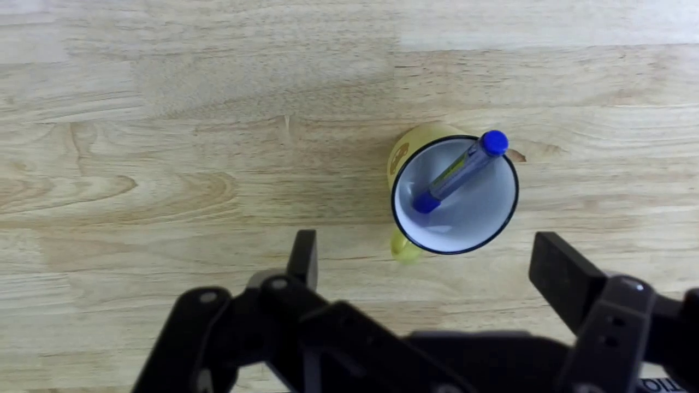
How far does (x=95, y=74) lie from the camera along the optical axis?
34.7 cm

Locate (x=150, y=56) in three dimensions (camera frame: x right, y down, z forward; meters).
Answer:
(-0.172, -0.122, 0.343)

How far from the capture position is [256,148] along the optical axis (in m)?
0.37

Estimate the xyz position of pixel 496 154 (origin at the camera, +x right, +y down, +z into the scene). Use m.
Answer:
(0.096, -0.029, 0.266)

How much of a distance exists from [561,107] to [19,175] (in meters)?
0.51

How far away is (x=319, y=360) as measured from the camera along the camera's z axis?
3.77 inches

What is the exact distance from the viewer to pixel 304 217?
0.40 m

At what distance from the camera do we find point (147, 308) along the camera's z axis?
1.413 feet

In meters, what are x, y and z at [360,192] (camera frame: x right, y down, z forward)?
(0.008, -0.006, 0.391)

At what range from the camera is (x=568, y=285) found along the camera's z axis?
13.3 cm

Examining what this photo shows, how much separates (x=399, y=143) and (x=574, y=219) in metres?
0.20

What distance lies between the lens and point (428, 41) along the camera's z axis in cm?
34.5

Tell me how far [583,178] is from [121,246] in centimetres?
46.4

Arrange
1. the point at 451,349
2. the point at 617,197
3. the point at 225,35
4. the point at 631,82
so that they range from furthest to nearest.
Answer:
the point at 617,197, the point at 631,82, the point at 225,35, the point at 451,349

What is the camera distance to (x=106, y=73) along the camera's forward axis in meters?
0.35

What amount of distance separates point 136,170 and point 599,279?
38.0cm

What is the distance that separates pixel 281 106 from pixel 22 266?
31.6 cm

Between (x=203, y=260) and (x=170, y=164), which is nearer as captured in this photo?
(x=170, y=164)

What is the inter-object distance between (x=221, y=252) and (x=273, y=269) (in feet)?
0.18

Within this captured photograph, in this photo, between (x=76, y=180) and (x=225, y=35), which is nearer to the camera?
(x=225, y=35)

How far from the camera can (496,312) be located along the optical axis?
0.44 meters

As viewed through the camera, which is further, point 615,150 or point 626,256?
point 626,256

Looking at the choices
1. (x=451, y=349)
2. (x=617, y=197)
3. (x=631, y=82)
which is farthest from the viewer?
(x=617, y=197)
